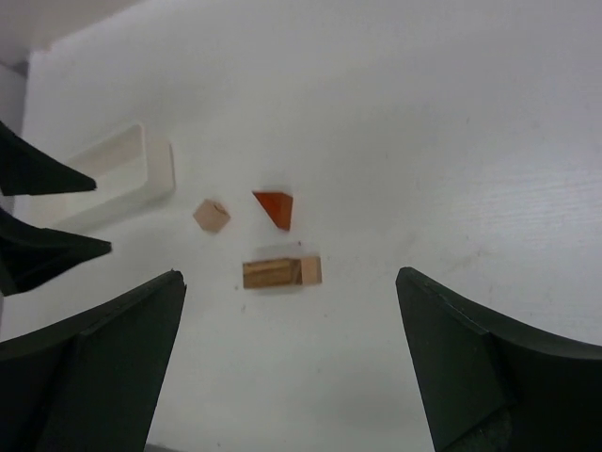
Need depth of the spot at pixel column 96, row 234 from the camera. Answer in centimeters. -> 60.0 centimeters
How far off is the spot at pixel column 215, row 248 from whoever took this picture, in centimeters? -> 49.0 centimeters
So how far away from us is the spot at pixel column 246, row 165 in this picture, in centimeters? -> 48.7 centimeters
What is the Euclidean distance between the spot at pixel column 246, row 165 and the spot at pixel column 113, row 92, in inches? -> 12.9 inches
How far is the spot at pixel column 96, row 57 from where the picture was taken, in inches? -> 26.4 inches
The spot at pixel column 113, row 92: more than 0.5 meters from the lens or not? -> Yes
